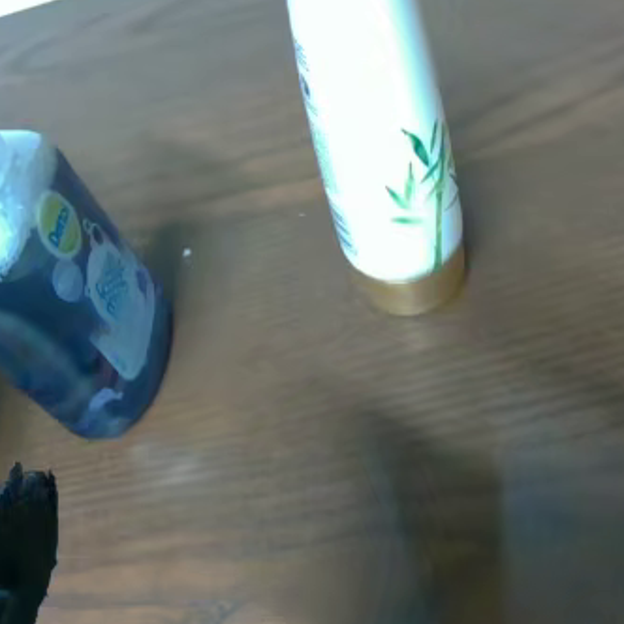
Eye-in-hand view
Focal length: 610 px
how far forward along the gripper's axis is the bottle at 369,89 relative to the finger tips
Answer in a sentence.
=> The axial distance from the jaws to the bottle at 369,89 is 4 inches.
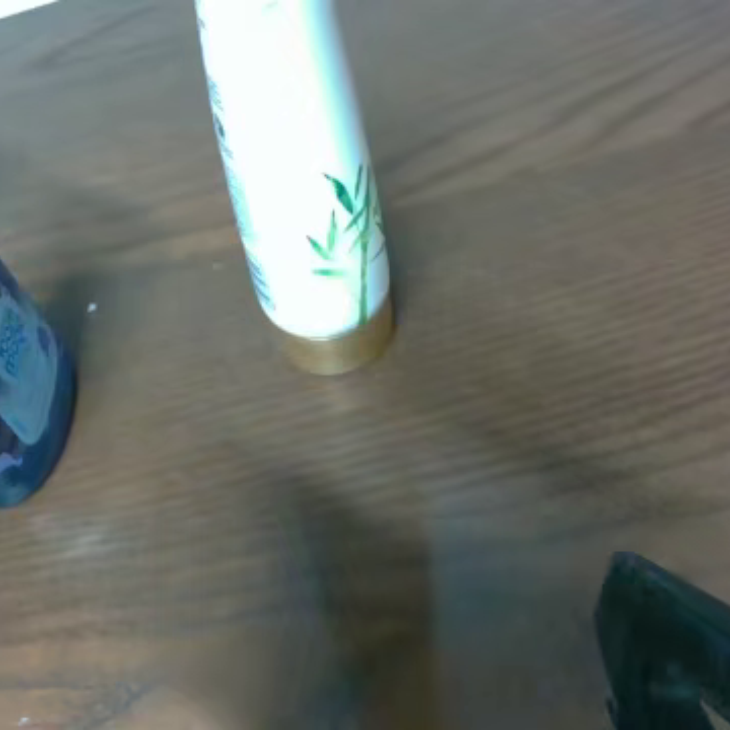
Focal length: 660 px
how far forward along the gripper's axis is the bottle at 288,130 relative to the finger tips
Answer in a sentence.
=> The axial distance from the jaws to the bottle at 288,130 is 4 inches.
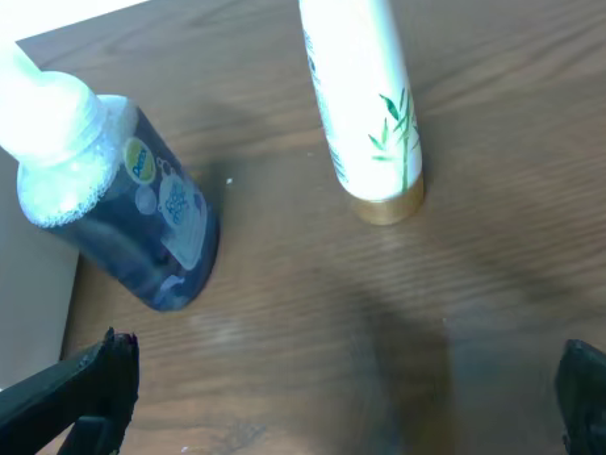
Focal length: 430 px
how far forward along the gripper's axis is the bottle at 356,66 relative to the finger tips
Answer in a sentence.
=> The axial distance from the jaws to the bottle at 356,66 is 4 inches.
